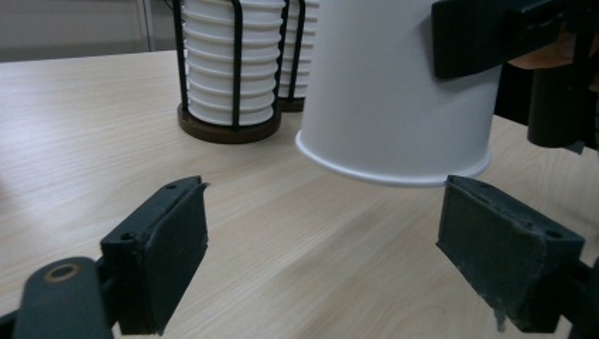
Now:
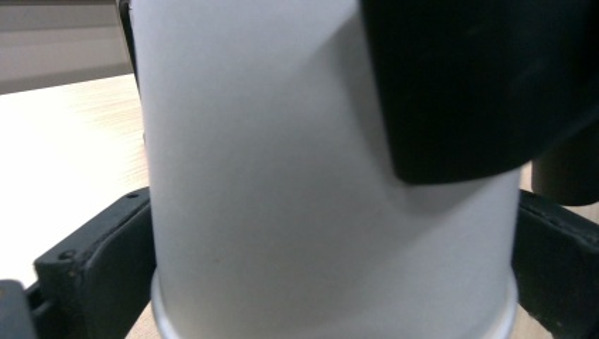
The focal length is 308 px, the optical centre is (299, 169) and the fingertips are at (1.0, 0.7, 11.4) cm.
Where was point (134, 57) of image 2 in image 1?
[181, 34]
